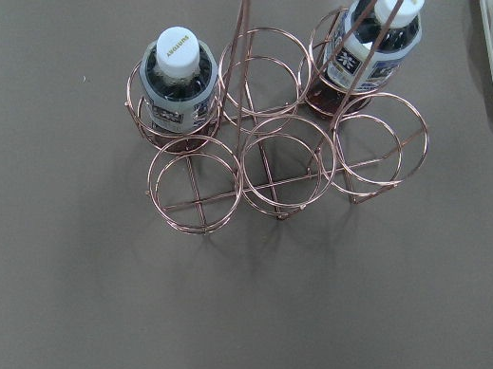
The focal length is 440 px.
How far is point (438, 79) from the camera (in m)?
0.523
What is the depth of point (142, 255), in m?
0.501
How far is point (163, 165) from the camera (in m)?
0.513
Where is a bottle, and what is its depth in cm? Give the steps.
Position in the image: (179, 70)
Endpoints: (144, 89), (217, 70)
Apparent size = sqrt((217 - 144)^2 + (89 - 70)^2) = 75 px
Actual size ≈ 5.8 cm
Depth = focal length * actual size / apparent size = 440 * 5.8 / 75 = 34.0 cm
